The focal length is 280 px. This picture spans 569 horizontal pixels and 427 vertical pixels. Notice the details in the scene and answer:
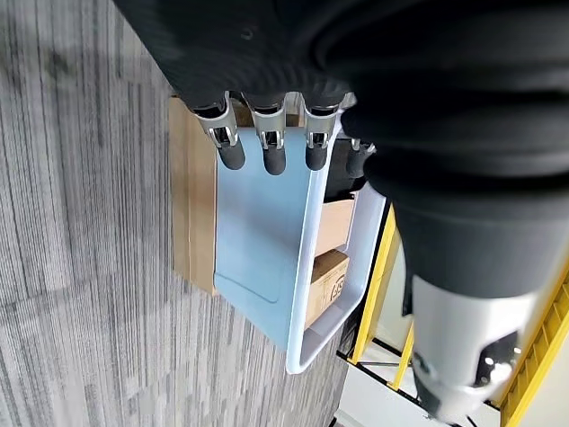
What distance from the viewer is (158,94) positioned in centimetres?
57.7

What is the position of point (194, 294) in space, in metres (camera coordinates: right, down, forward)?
(-0.252, 0.228, 0.784)

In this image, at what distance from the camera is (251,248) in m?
0.530

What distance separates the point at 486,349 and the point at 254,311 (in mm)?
540

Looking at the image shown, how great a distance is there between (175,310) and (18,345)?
0.317m

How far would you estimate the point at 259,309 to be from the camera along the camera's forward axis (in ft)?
1.802

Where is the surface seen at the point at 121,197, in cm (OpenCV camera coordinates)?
(-32.1, -3.1, 56.7)

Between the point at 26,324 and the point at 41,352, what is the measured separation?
6.9cm

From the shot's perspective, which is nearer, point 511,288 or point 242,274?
point 511,288

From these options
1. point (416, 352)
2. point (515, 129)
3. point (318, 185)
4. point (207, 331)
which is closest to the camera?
point (515, 129)

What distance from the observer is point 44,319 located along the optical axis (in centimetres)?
49.7

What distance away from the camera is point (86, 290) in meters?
0.550

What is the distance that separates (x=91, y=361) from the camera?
0.584m

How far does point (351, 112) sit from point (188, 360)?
92.7cm

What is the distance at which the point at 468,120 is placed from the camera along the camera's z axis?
48mm

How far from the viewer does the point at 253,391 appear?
3.839 feet

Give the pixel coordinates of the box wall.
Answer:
(258, 241)

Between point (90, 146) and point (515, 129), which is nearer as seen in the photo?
point (515, 129)
